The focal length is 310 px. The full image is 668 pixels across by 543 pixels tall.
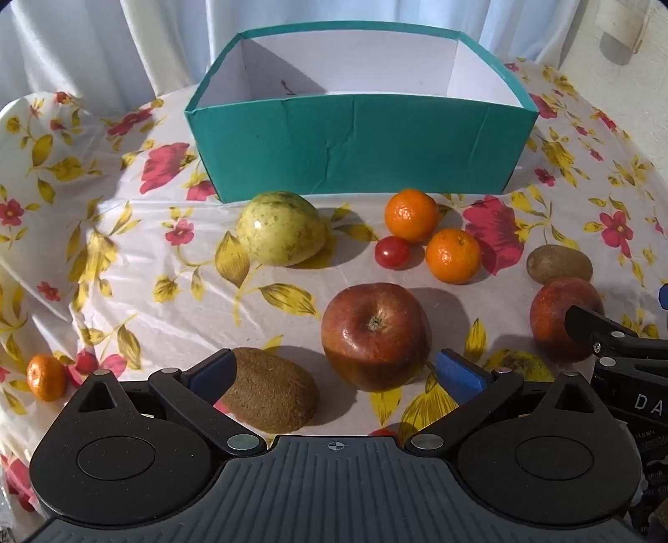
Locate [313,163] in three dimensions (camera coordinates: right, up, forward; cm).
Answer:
(-1.7, 9.3, 24.7)

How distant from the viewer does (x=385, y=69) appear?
13.68 inches

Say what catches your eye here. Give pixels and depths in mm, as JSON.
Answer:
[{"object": "cherry tomato", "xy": [391, 252], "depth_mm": 236}, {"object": "green-yellow pear", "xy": [282, 228], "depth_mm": 205}, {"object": "teal box", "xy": [359, 146], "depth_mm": 232}, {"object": "red apple", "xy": [376, 336], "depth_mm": 167}, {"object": "brown kiwi", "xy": [272, 391], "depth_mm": 170}]

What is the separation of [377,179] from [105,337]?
287 mm

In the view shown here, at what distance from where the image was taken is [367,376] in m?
0.169

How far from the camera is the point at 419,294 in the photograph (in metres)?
0.239

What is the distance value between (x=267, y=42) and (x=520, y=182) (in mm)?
348

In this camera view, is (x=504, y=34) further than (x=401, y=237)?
Yes

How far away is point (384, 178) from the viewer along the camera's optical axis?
0.870ft

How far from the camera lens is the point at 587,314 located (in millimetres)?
118

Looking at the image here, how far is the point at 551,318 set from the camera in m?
0.182

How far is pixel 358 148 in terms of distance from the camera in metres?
0.234

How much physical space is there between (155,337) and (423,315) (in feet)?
0.682

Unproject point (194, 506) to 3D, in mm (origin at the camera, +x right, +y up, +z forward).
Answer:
(-24, -40, 39)

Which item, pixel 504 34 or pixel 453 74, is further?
pixel 504 34

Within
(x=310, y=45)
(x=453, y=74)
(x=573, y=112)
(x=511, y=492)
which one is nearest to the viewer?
(x=511, y=492)

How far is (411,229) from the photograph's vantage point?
0.234 metres

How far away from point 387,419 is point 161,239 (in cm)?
25.4
